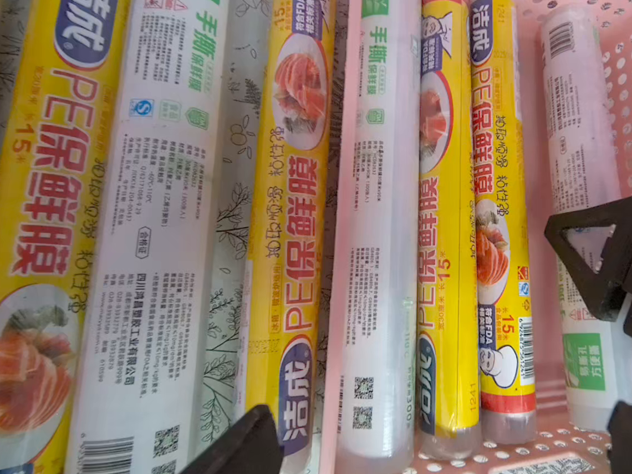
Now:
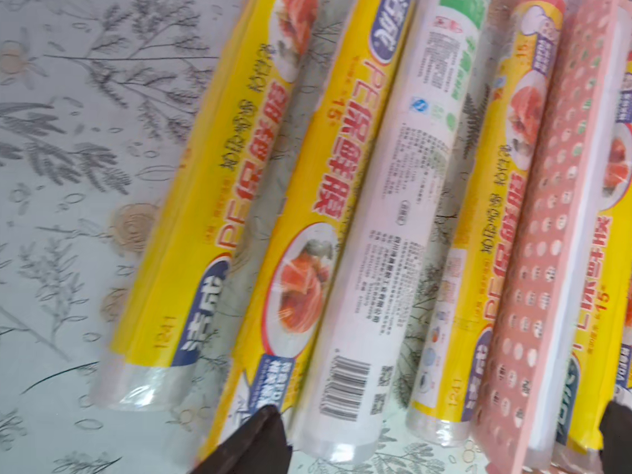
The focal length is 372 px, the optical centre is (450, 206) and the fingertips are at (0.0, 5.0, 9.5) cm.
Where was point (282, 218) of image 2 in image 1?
out of view
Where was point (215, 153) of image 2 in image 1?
out of view
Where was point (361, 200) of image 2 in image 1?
[97, 241]
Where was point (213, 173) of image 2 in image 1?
out of view
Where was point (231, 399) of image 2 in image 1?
out of view
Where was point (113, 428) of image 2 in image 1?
out of view
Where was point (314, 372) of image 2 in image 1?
[67, 468]
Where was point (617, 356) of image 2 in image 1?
[476, 320]
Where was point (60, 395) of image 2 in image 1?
out of view
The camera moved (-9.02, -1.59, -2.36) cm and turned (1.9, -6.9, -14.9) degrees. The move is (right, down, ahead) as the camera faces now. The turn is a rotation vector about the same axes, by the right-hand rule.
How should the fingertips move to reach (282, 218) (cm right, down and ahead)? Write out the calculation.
Match in image 1: out of view, so can't triangulate
Depth ≈ 19.8 cm
Right of the camera = (x − centre x) × depth ÷ focal length = (282 − 450) × 19.8 ÷ 372 = -8.9 cm
Down from the camera = (y − centre y) × depth ÷ focal length = (218 − 206) × 19.8 ÷ 372 = 0.6 cm
From the fingertips = (right, down, depth) − fingertips = (-8.9, 0.6, 19.8) − (0.0, 5.0, 9.5) = (-8.9, -4.4, 10.3) cm
If I closed now, would that point be between the fingertips? no
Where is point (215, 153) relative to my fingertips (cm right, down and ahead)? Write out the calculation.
Match in image 1: out of view, so can't triangulate
Depth ≈ 18.8 cm
Right of the camera ≈ -11.8 cm
Down from the camera ≈ -2.5 cm
From the fingertips = (right, down, depth) − fingertips = (-11.8, -2.5, 18.8) − (0.0, 5.0, 9.5) = (-11.8, -7.5, 9.3) cm
If I closed now, would that point be between the fingertips? no
